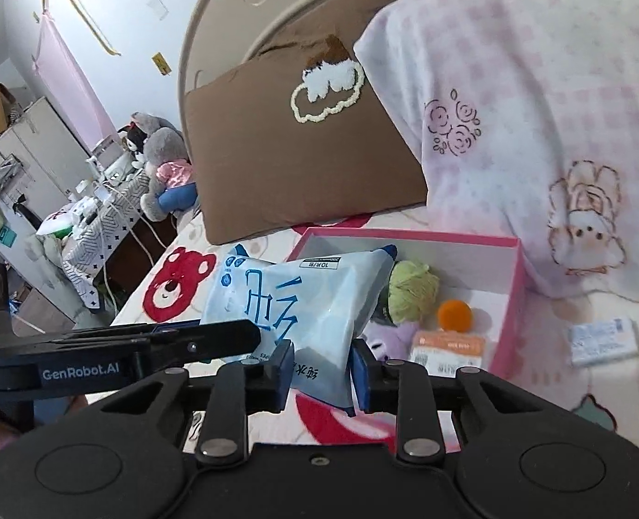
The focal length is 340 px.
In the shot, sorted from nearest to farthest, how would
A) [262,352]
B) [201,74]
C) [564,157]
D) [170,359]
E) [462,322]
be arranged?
[170,359], [262,352], [564,157], [462,322], [201,74]

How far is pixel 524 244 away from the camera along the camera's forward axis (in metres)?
0.324

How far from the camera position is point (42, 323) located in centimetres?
216.0

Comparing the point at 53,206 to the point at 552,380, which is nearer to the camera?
the point at 552,380

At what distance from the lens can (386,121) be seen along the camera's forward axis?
438 mm

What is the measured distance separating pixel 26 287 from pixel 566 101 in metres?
3.352

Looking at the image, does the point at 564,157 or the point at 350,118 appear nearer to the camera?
the point at 564,157

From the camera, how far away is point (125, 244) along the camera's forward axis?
125.4 cm

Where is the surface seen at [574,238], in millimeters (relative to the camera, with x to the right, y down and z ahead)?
(265, -25, 286)

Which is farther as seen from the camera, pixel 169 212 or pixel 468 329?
pixel 169 212

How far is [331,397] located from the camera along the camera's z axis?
12.9cm

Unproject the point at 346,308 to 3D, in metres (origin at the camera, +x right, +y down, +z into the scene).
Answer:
(0.011, 0.020, 0.139)

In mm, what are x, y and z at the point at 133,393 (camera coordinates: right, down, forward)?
(-47, 34, 74)

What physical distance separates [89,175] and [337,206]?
1431 millimetres

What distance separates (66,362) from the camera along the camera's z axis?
10.3cm

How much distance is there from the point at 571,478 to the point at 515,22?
1.256 ft

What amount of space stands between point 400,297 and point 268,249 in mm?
372

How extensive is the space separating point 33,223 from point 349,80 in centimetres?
289.0

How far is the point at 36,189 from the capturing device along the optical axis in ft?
6.815

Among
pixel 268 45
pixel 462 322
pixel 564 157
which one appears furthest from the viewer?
pixel 268 45

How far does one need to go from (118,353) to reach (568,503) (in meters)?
0.148

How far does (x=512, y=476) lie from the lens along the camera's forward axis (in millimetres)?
43

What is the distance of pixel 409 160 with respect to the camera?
1.505 feet
